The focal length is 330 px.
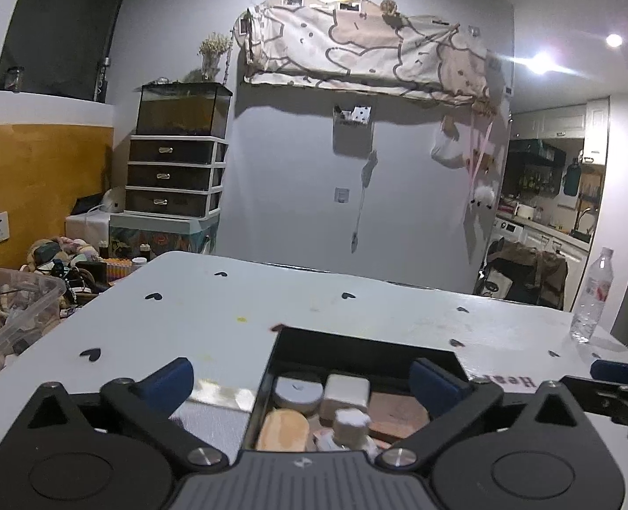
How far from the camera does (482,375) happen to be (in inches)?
16.67

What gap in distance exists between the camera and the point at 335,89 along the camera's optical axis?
3.773 feet

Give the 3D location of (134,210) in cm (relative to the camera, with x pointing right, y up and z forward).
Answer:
(-66.2, 17.6, 108.8)

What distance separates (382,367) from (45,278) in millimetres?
621

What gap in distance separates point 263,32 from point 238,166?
580mm

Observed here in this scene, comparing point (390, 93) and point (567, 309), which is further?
point (567, 309)

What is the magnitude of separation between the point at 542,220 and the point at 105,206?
350.1 centimetres

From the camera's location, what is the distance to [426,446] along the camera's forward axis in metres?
0.058

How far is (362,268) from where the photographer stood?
137.2 centimetres

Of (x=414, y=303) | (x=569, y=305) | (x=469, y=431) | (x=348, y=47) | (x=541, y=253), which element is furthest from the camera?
(x=569, y=305)

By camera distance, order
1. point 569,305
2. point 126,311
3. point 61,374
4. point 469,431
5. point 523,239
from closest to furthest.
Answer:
1. point 469,431
2. point 61,374
3. point 126,311
4. point 569,305
5. point 523,239

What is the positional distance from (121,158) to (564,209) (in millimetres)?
3525

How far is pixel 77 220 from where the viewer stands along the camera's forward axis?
98.9 cm

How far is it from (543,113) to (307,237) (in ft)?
8.830

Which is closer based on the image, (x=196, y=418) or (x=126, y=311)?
(x=196, y=418)

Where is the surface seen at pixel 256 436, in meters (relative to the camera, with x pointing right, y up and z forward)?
(-0.045, -0.144, 0.231)

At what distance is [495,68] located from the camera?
111.0cm

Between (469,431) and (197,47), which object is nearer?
(469,431)

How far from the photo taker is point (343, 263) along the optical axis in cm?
137.1

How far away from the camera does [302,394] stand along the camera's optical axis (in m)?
0.317

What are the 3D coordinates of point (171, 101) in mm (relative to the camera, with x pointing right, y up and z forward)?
(-513, 579, 1037)

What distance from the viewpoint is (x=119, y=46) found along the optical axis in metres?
1.108

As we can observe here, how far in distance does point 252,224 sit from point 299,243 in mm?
210
